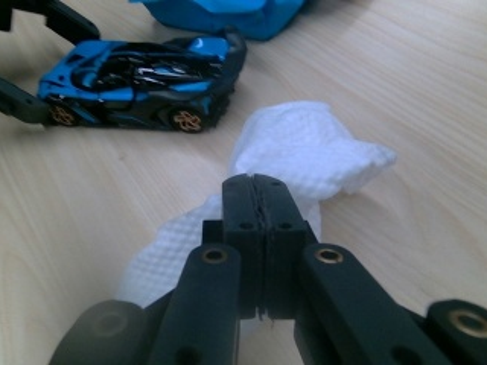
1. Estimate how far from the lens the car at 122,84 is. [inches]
7.9 in
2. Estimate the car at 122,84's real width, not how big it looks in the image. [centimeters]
5.6 cm
